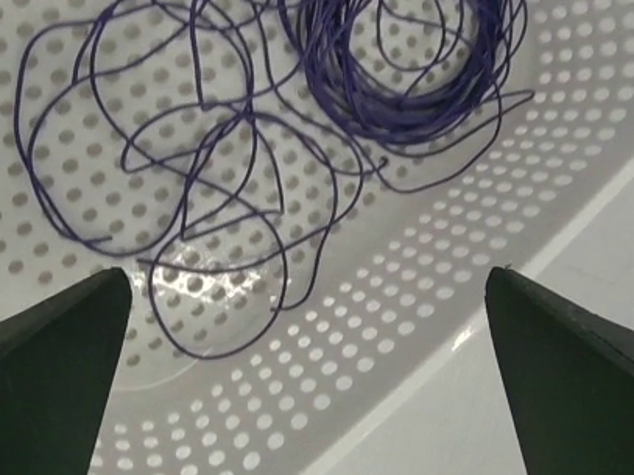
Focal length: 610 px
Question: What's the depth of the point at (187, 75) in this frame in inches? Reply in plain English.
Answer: 10.6 in from the camera.

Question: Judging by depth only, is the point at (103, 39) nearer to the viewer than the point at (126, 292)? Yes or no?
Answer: No

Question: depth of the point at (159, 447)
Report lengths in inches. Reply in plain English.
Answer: I'd estimate 9.8 in.

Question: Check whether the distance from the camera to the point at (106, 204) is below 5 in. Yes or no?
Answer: No

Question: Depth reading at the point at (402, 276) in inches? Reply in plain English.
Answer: Somewhere near 11.3 in.

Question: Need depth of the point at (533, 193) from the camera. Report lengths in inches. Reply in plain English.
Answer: Roughly 11.4 in from the viewpoint.

